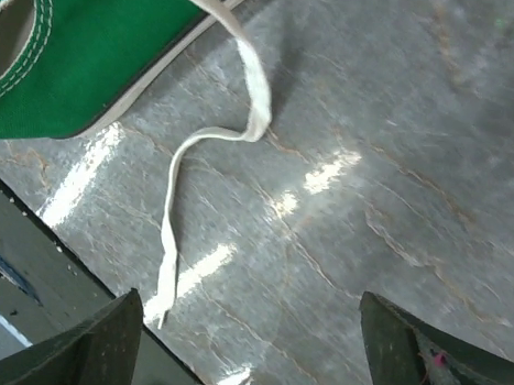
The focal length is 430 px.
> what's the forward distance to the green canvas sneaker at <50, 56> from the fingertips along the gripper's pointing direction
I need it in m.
0.078
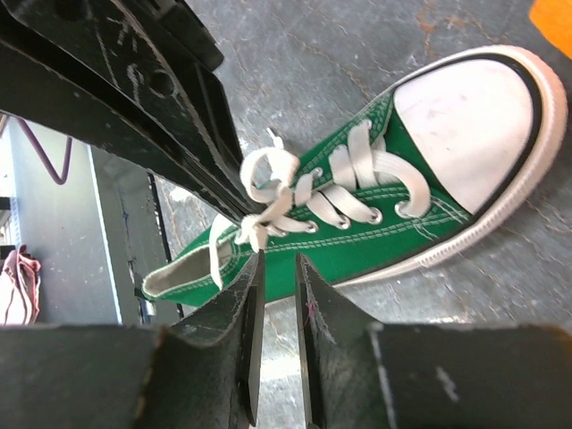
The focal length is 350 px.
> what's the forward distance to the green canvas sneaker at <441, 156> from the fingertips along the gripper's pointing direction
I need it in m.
0.040
